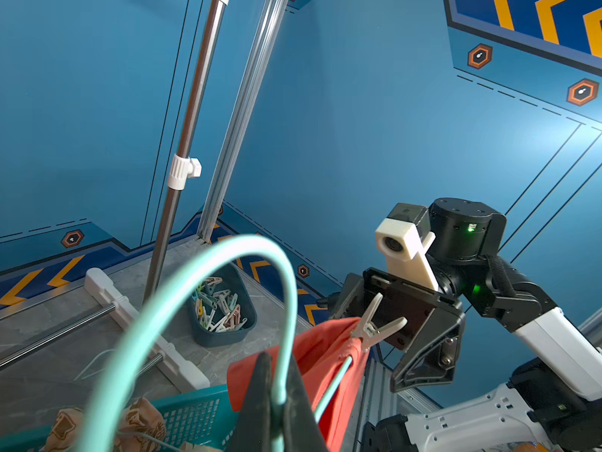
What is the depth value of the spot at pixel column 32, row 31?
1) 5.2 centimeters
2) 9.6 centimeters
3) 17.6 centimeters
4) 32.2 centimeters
4
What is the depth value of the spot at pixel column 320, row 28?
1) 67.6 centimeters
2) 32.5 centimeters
1
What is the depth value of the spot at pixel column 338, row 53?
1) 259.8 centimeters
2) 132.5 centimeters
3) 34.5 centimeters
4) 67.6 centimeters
4
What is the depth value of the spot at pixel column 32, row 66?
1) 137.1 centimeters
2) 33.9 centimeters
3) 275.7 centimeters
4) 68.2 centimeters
2
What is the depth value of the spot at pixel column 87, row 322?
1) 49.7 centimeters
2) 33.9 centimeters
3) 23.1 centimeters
1
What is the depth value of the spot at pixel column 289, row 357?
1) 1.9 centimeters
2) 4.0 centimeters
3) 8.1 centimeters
3
